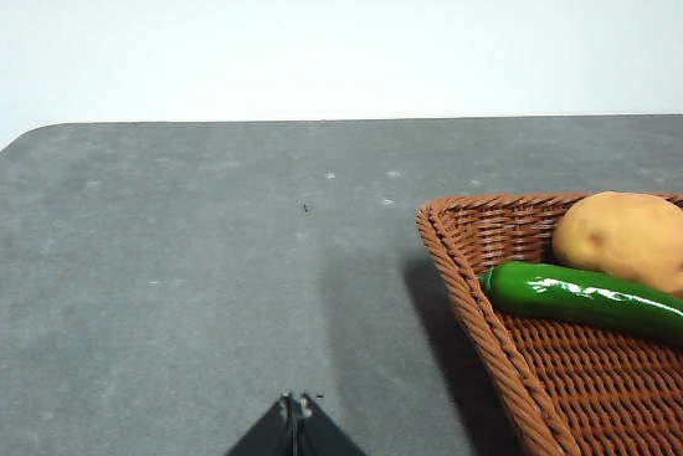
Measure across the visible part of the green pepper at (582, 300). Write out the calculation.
Actual size: about 3.0 cm
Opposite edges: (578, 322), (588, 271)
Size in pixels = sqrt((588 - 578)^2 + (322 - 271)^2) = 52 px
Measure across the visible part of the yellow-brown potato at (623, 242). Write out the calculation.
Actual size: about 5.2 cm
Opposite edges: (615, 275), (637, 194)
Size in pixels = sqrt((637 - 615)^2 + (275 - 194)^2) = 84 px
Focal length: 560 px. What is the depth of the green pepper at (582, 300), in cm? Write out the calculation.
Depth = focal length * actual size / size in pixels = 560 * 3.0 / 52 = 32.3 cm
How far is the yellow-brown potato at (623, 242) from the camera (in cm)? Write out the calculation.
Depth = focal length * actual size / size in pixels = 560 * 5.2 / 84 = 34.7 cm
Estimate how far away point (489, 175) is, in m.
0.578
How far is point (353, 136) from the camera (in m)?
0.696
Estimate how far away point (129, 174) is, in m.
0.590
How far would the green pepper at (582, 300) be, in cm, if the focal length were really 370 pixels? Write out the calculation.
Depth = focal length * actual size / size in pixels = 370 * 3.0 / 52 = 21.3 cm
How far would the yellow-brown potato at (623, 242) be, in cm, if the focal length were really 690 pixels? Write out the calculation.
Depth = focal length * actual size / size in pixels = 690 * 5.2 / 84 = 42.7 cm
